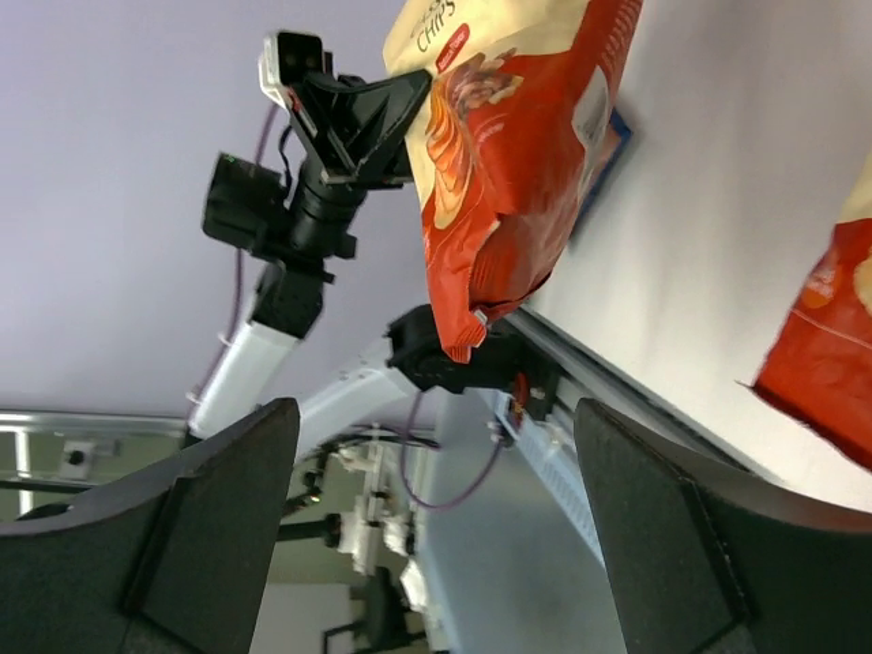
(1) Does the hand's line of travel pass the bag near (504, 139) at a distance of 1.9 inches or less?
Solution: Yes
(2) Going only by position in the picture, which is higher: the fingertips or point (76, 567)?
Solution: The fingertips
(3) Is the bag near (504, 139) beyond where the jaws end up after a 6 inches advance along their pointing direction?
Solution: No
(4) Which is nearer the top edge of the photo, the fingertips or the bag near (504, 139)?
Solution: The bag near (504, 139)
